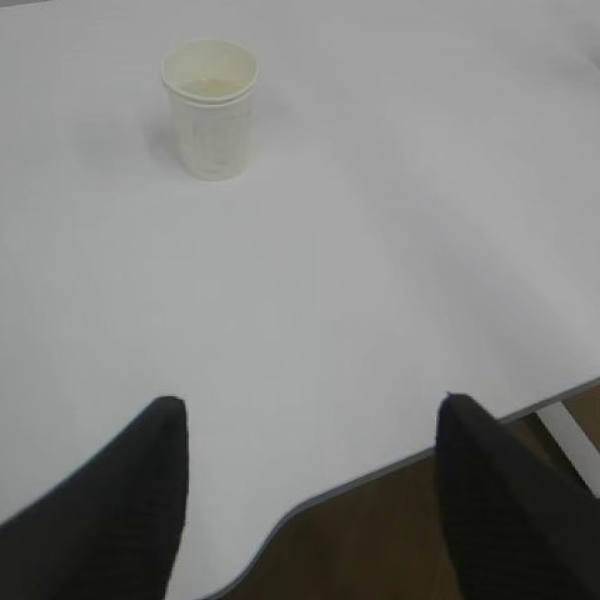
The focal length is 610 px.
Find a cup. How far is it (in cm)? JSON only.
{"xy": [211, 109], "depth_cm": 43.3}
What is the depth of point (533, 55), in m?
0.646
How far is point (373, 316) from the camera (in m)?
0.432
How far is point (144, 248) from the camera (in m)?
0.455
